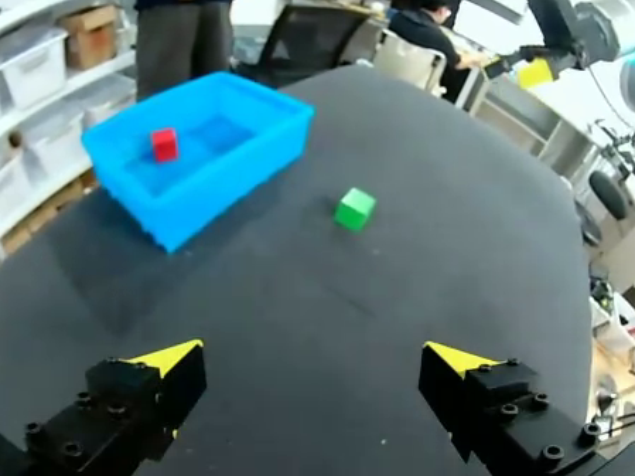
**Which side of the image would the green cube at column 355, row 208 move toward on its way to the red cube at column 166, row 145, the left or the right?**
left

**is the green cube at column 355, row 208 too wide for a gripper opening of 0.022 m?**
Yes.

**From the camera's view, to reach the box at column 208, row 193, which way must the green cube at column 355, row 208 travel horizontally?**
left

